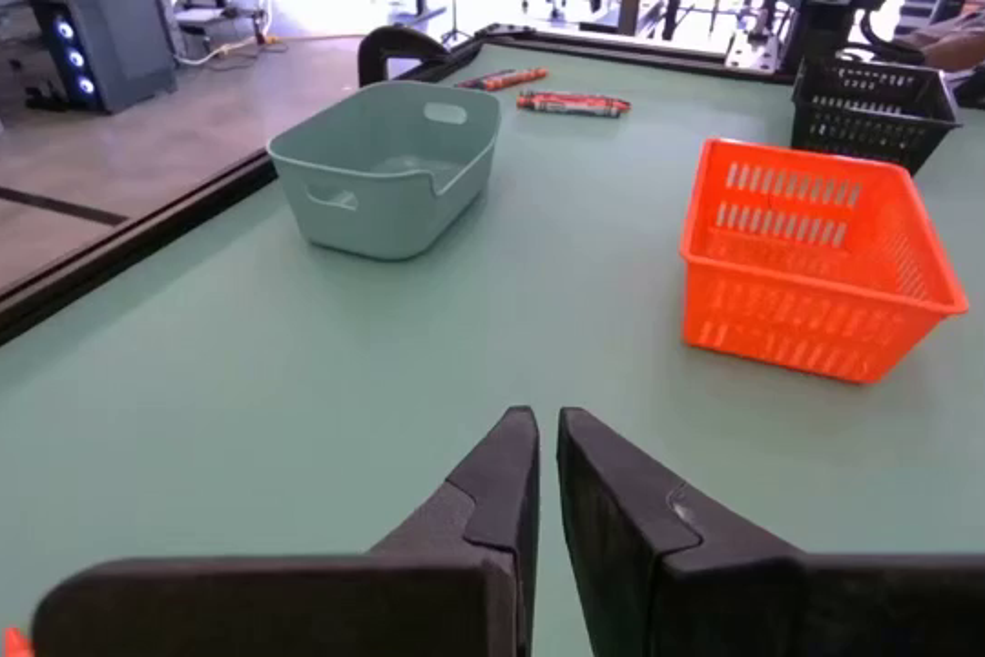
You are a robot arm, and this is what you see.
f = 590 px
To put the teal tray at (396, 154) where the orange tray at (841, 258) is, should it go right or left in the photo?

right

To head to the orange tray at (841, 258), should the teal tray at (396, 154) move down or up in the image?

down

